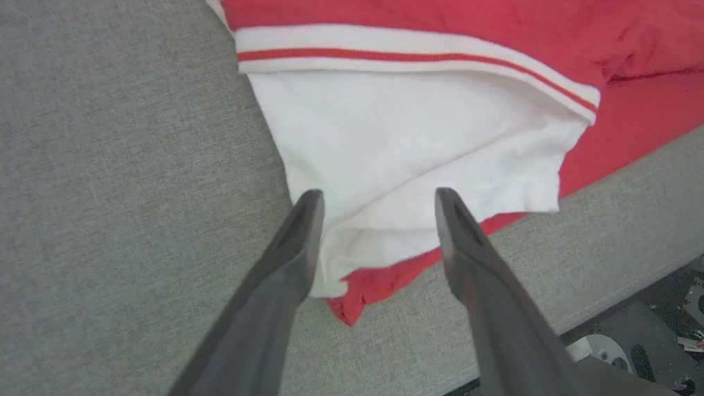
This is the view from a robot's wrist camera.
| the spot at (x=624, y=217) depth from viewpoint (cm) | 18.9 |
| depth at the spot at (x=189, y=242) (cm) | 15.3 |
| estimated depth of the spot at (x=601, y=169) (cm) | 17.5 |
